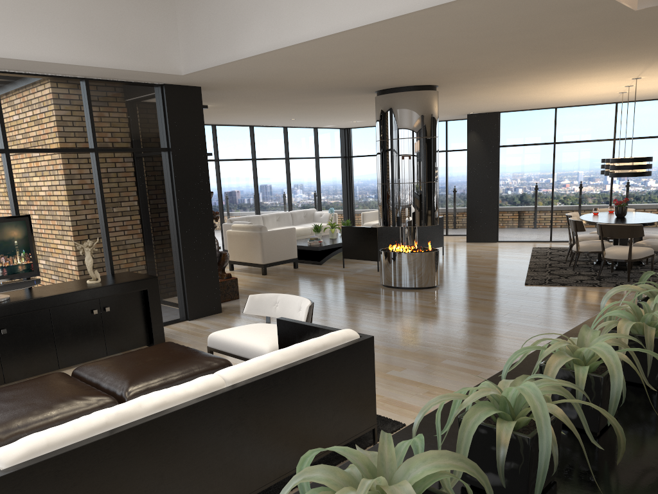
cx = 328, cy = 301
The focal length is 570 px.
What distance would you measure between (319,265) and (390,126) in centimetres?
350

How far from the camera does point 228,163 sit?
11.9 meters

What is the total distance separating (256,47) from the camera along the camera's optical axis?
5.03m

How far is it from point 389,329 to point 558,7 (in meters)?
3.35

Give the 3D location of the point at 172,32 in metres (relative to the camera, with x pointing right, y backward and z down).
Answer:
(-1.58, -5.73, -2.71)

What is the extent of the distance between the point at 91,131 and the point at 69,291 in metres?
1.79

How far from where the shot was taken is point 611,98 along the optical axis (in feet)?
34.0

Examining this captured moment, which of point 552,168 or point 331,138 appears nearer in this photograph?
point 552,168

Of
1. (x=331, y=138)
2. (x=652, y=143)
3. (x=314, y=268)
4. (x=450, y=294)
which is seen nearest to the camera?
(x=450, y=294)

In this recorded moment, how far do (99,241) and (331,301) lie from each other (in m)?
2.99

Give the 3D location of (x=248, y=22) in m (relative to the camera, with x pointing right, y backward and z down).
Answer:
(-0.71, -5.04, -2.47)

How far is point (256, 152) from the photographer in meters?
12.5

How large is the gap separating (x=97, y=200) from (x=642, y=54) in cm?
597

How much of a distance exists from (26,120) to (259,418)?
14.4 feet

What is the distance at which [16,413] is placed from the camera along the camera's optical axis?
10.3 ft

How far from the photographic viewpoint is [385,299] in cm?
756

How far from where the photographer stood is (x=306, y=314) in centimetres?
449

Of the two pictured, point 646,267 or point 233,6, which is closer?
point 233,6

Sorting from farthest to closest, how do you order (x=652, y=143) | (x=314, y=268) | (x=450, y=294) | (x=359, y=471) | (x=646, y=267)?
1. (x=652, y=143)
2. (x=314, y=268)
3. (x=646, y=267)
4. (x=450, y=294)
5. (x=359, y=471)

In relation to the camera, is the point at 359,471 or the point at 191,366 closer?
the point at 359,471

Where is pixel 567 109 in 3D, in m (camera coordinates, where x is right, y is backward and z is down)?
(4.80, -11.42, -3.87)

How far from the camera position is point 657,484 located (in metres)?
1.11

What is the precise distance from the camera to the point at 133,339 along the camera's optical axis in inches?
227
